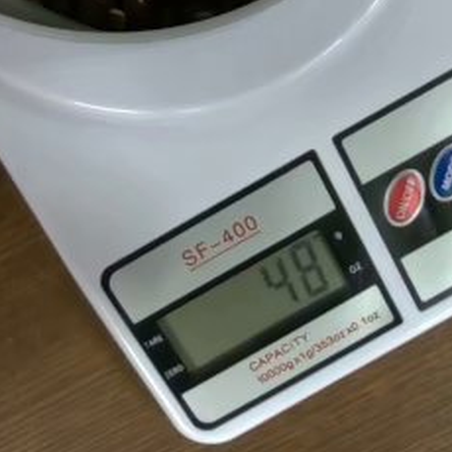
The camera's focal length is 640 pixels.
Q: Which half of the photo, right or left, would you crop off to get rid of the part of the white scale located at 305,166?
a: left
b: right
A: b
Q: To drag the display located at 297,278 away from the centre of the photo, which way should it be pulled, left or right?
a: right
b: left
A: a
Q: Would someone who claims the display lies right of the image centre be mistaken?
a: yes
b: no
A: b
